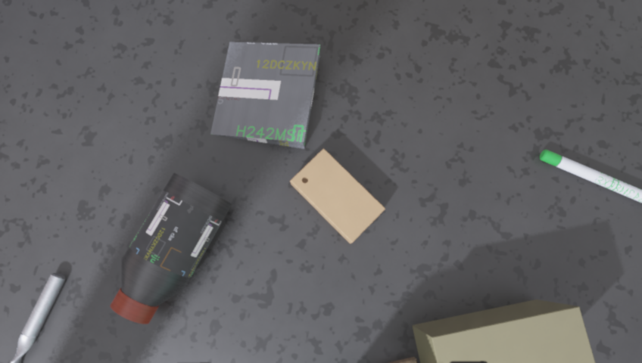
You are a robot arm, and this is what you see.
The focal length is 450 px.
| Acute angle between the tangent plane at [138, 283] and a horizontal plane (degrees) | 30 |
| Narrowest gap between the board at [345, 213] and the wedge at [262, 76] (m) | 0.014 |
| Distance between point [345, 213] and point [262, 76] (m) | 0.134 |
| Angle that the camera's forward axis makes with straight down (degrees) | 10 |
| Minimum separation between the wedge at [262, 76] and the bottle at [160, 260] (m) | 0.045 |
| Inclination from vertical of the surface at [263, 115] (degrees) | 75 |
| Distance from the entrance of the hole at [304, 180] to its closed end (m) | 0.005 |
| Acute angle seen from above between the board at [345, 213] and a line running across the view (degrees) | 45 |
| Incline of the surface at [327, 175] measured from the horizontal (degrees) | 0 |
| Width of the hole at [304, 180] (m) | 0.005 |
